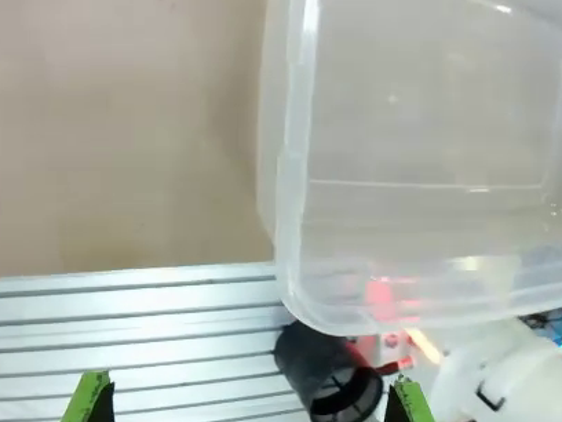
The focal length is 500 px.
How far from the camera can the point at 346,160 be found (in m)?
0.317

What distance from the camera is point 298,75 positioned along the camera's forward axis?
0.602 feet

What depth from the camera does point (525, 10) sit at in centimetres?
33.4

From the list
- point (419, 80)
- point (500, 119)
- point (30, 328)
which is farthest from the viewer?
point (30, 328)

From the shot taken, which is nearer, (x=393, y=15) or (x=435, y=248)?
(x=393, y=15)

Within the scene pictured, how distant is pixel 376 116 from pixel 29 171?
0.696 feet

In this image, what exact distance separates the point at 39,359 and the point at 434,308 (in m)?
0.366

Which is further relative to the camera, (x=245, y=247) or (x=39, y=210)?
(x=245, y=247)

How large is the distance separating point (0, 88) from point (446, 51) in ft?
0.911

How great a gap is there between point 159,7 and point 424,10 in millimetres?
170

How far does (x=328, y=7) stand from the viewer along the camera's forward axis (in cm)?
28.2

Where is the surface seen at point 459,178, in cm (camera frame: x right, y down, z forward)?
(13.2, -2.6, 35.5)

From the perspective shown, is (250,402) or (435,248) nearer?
(435,248)

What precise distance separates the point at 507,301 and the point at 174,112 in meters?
0.227

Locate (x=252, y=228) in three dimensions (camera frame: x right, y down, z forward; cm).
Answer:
(-1.7, 1.1, 30.8)

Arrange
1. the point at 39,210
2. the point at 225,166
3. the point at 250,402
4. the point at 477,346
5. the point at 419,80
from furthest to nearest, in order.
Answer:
the point at 250,402 > the point at 477,346 > the point at 419,80 > the point at 225,166 > the point at 39,210

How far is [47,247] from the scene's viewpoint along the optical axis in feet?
0.868

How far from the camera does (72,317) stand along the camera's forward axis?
1.398 ft

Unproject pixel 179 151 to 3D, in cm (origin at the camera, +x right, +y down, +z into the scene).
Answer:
(-5.6, -3.4, 27.7)

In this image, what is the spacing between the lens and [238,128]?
286 mm

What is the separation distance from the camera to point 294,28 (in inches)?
7.12

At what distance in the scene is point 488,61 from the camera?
334mm

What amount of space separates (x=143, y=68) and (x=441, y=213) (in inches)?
9.06
